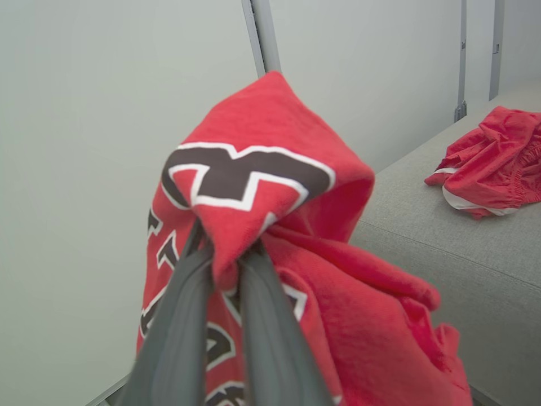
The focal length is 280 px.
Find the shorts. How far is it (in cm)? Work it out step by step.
Pixel: (507, 161)
Endpoints: (472, 130), (533, 203)
Apparent size = √((533 - 472)² + (203 - 130)²) = 95 px
Real size ≈ 14.8 cm
Distance from the camera = focal length · real size / apparent size = 280 · 14.8 / 95 = 43.6 cm
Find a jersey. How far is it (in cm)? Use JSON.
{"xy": [264, 185], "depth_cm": 8.5}
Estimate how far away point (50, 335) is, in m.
0.573
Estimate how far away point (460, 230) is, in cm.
41.6
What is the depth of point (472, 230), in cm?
40.7
